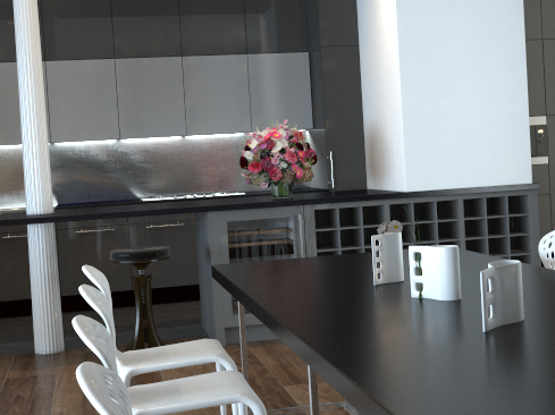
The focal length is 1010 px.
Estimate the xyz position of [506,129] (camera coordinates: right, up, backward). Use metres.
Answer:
(1.60, 0.54, -6.95)

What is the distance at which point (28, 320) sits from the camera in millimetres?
8418

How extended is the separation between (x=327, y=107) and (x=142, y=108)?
1668mm

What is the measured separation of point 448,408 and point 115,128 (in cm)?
747

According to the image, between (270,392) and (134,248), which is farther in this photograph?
(134,248)

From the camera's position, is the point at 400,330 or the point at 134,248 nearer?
the point at 400,330

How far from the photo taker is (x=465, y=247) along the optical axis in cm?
729

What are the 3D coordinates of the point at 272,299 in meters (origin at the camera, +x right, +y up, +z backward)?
(-0.01, -0.33, -3.55)

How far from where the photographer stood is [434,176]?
6.87 meters

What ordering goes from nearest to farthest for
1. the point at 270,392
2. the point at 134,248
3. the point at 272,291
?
the point at 272,291
the point at 270,392
the point at 134,248

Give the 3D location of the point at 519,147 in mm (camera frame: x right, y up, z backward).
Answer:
(1694, 417, -6969)

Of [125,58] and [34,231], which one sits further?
[125,58]

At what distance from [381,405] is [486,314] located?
79cm

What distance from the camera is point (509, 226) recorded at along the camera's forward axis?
23.1 feet

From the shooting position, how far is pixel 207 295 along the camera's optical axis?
7.05 m

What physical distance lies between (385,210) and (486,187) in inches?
28.9

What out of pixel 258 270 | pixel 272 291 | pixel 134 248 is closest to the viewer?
pixel 272 291

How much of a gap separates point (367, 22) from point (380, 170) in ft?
3.68

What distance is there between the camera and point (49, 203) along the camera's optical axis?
22.4 ft

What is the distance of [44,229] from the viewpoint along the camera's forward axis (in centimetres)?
681

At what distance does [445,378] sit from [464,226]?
520 cm

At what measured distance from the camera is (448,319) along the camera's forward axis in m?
2.92

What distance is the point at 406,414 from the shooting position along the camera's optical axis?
1.91 metres
